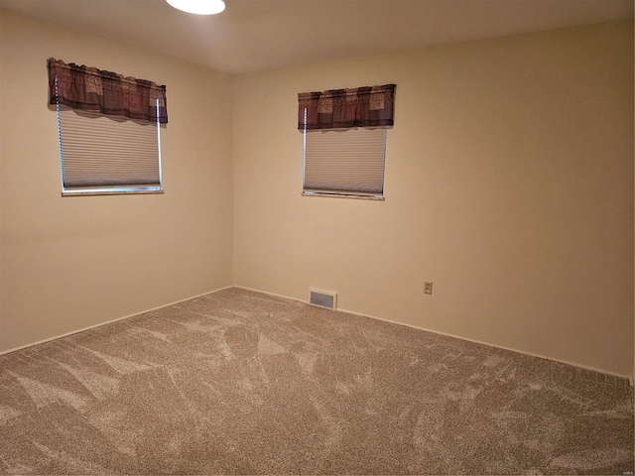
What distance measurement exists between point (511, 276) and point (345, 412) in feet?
5.65

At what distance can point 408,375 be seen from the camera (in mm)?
2730

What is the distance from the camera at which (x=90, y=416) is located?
2.17 meters

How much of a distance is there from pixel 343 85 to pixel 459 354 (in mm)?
2538

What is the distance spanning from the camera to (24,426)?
81.2 inches

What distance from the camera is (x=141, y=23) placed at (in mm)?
2916

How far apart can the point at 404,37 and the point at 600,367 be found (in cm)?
281

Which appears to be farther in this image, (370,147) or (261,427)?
(370,147)

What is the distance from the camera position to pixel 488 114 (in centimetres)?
309

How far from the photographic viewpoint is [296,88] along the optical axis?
13.2 feet

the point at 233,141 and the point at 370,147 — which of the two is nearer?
the point at 370,147

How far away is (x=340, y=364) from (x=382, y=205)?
58.5 inches

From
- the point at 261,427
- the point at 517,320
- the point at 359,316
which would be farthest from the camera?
the point at 359,316

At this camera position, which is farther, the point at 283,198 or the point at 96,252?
the point at 283,198

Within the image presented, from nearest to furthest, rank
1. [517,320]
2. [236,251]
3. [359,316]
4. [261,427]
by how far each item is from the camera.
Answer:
1. [261,427]
2. [517,320]
3. [359,316]
4. [236,251]

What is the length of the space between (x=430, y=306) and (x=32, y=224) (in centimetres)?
319

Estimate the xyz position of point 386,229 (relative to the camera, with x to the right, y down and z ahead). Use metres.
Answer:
(0.62, -0.08, 3.65)

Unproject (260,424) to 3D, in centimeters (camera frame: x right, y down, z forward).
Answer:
(-30, 100, 214)

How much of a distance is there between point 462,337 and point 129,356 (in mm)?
2615

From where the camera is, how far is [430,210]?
341 cm

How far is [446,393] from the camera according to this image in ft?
8.23

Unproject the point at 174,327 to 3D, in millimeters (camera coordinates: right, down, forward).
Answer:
(-1228, 769, 3449)

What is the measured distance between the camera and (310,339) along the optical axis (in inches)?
129
